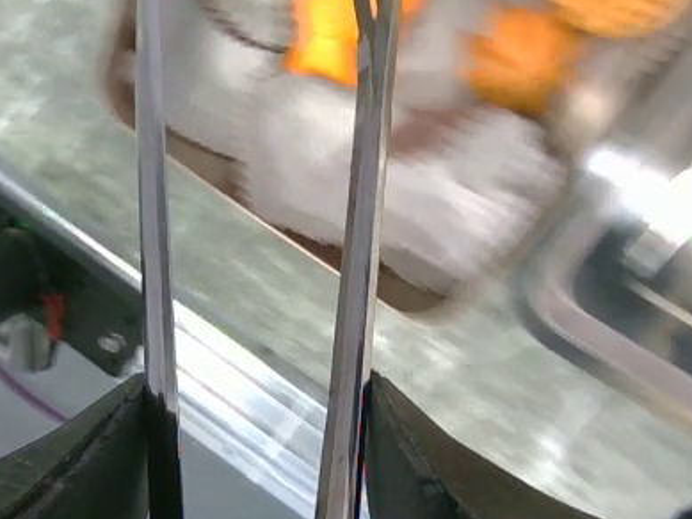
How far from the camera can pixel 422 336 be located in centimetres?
35.9

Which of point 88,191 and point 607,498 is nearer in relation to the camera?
point 607,498

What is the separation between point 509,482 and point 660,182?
23.3 centimetres

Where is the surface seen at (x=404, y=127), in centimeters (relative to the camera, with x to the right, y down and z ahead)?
(2.3, -5.3, 29.0)

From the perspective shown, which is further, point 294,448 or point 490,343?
point 294,448

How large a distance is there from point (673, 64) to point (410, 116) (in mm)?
95

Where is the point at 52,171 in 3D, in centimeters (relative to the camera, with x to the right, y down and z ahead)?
(-17.3, -5.2, 40.1)

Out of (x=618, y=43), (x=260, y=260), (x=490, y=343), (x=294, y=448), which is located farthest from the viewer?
(x=294, y=448)

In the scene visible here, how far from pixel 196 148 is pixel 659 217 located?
19.6 centimetres

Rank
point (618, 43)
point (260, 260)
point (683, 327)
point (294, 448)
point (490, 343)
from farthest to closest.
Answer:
point (294, 448), point (260, 260), point (490, 343), point (683, 327), point (618, 43)

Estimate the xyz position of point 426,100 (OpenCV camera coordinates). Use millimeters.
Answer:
(31, -62, 283)

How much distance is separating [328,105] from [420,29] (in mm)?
48

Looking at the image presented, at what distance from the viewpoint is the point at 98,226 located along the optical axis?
406 millimetres

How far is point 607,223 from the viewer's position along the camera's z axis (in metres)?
0.303

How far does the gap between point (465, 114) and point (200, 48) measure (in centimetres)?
11.8

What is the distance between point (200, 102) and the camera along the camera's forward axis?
315mm

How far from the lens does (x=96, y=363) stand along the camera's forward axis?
1.452 ft

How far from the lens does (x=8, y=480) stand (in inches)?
3.31

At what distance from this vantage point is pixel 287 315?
15.13 inches

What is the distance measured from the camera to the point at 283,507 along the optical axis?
44.9cm

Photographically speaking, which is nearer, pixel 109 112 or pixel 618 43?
pixel 618 43

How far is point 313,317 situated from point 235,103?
124mm

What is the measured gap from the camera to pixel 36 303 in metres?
0.421
